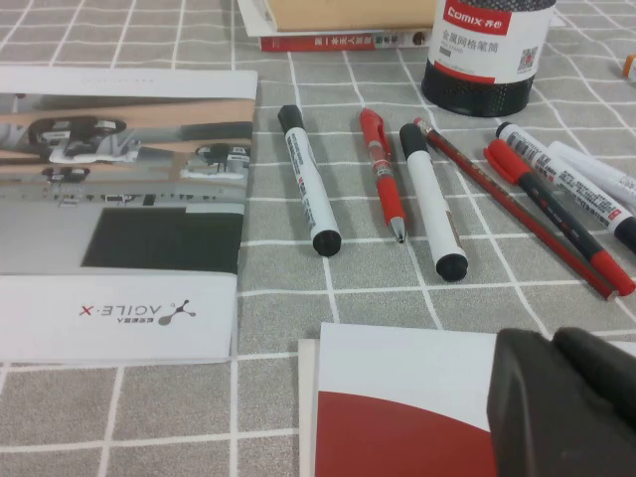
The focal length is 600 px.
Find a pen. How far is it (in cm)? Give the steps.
Pixel: (309, 179)
Endpoints: (297, 183), (320, 177)
Size in pixels = sqrt((320 - 297)^2 + (183 - 177)^2) = 24 px
True size: about 1.4 cm
Distance = focal length * true size / size in pixels = 600 * 1.4 / 24 = 35.0 cm
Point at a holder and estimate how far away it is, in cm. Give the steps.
Pixel: (487, 51)
Endpoints: (431, 42), (537, 62)
Size in pixels = sqrt((537 - 431)^2 + (62 - 42)^2) = 108 px
True size: about 7.6 cm
Distance = focal length * true size / size in pixels = 600 * 7.6 / 108 = 42.2 cm
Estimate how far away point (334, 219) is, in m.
0.324
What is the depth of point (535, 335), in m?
0.111
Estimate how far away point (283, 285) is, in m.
0.301
